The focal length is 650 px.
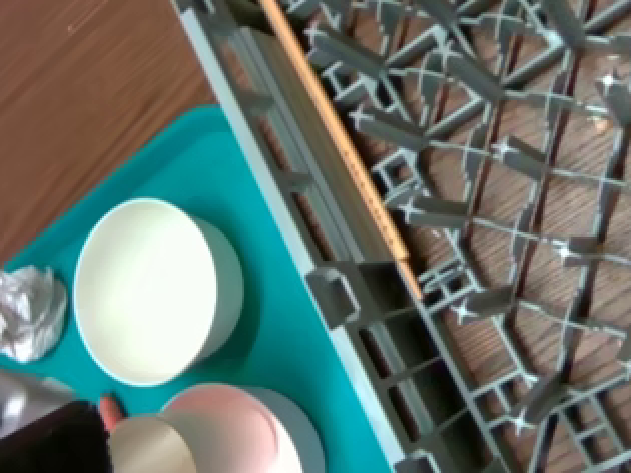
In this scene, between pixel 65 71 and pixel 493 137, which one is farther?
pixel 65 71

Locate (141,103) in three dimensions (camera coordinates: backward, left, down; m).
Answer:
(-0.515, 0.130, -0.102)

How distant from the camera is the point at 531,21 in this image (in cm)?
34.5

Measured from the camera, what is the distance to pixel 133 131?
518 millimetres

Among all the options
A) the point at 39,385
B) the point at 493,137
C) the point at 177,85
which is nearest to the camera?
the point at 39,385

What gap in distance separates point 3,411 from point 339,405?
0.676ft

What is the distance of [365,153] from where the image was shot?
16.03 inches

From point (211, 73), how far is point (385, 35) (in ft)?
0.365

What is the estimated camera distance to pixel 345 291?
33.2 cm

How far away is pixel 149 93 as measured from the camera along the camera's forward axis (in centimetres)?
51.1

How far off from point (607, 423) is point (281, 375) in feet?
0.684

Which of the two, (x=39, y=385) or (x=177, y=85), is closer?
(x=39, y=385)

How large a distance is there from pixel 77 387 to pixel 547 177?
38.9 cm

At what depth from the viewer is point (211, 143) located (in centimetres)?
47.5

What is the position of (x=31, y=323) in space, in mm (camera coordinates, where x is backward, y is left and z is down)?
(-514, 204, 63)

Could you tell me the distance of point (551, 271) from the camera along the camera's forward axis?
1.146 feet

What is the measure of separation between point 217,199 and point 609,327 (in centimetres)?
27.5

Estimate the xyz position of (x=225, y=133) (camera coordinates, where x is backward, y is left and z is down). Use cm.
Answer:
(-46.9, 6.2, -7.3)

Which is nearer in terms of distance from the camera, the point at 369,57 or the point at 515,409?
the point at 515,409

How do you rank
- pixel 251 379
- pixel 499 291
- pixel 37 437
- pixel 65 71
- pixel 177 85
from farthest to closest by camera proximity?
1. pixel 65 71
2. pixel 177 85
3. pixel 251 379
4. pixel 499 291
5. pixel 37 437

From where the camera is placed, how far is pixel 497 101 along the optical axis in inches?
13.93

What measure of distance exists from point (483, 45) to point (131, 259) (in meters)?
0.271

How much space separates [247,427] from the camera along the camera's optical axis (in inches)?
15.12
